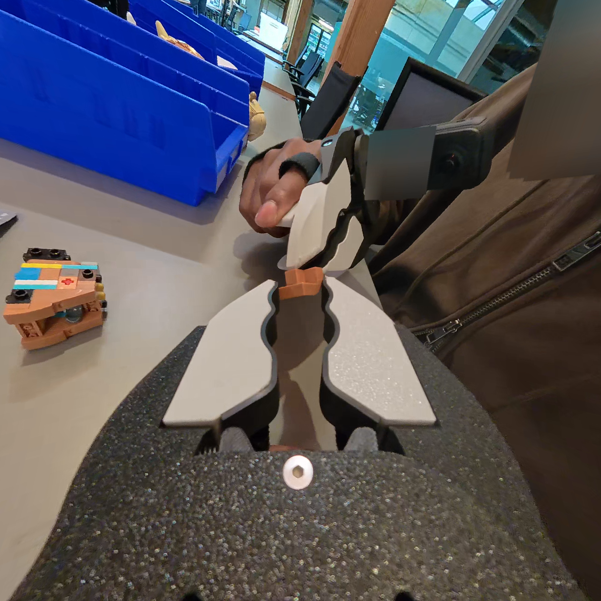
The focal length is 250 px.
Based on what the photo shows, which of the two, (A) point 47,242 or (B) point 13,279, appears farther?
(A) point 47,242

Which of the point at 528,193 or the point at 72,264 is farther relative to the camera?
the point at 528,193

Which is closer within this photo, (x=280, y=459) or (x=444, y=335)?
(x=280, y=459)

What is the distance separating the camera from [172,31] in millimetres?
610

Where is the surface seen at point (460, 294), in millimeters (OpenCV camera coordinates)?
(142, -5, 224)

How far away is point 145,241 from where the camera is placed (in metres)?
0.226

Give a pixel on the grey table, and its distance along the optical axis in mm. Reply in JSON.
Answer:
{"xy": [163, 261], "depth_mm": 219}

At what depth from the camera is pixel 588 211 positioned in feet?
0.531

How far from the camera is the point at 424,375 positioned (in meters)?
0.074

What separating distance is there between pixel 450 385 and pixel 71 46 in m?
0.320

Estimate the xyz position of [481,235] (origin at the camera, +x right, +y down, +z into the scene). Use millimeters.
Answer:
(159, -57, 222)

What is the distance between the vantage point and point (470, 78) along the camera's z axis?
262.9 centimetres

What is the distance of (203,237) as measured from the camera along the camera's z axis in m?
0.260

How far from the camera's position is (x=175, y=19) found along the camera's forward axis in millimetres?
595

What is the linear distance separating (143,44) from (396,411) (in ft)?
1.653

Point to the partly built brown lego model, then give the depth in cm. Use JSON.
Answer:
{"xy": [53, 298], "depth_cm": 13.1}

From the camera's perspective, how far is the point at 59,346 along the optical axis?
14.7 cm

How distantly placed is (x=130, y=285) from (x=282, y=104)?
1393 mm
